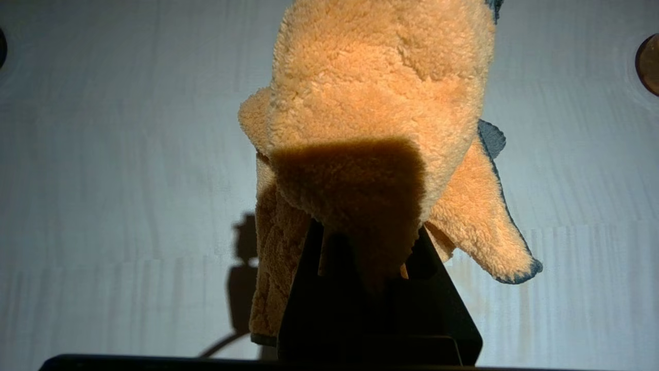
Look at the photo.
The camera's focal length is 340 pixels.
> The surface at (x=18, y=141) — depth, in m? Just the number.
0.262
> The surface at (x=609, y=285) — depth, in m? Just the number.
0.295
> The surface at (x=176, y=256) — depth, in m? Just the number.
0.263
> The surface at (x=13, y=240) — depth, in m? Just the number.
0.253
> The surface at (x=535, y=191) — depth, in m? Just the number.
0.299
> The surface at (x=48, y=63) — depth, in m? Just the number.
0.272
